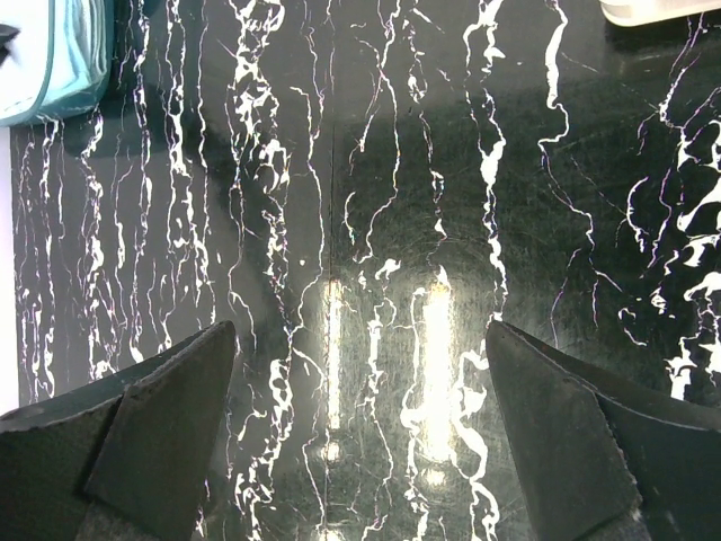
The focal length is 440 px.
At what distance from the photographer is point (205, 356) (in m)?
0.12

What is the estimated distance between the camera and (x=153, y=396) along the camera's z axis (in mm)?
92

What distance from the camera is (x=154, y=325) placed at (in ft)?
1.57

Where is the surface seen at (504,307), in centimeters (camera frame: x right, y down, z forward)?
(8.9, 2.0, 28.3)

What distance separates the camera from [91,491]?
72 mm

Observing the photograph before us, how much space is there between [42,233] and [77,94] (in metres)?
0.23

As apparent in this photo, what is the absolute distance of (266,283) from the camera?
1.278ft

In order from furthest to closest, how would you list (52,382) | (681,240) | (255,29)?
(52,382)
(255,29)
(681,240)

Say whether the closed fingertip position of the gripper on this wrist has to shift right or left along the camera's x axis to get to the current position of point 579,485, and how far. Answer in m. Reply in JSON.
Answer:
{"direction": "right", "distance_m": 0.045}

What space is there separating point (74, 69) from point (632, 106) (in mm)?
526

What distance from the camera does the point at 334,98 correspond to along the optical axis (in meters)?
0.34

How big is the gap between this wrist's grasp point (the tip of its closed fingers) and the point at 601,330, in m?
0.17

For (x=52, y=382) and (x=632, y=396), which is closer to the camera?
(x=632, y=396)

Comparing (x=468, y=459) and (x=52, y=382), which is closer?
(x=468, y=459)

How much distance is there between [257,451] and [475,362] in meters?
0.23

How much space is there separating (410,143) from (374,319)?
130mm

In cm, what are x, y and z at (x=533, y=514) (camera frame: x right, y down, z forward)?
(4.3, 6.1, 11.2)

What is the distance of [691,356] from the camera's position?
0.761ft

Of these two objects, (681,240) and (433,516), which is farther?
(433,516)

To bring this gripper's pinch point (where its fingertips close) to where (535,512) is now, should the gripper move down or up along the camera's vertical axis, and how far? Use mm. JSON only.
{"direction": "down", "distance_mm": 41}

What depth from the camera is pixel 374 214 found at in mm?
329

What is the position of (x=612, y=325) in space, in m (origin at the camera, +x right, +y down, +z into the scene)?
(0.142, 0.029, 0.251)

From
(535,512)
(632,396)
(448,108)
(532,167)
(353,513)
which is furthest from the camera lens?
(353,513)

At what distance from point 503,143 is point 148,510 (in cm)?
26.5

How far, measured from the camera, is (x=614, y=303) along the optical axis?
250 millimetres

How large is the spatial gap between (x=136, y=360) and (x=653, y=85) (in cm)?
53.3

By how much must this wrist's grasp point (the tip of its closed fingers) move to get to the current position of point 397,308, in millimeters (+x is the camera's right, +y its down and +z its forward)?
(25, 5, 174)
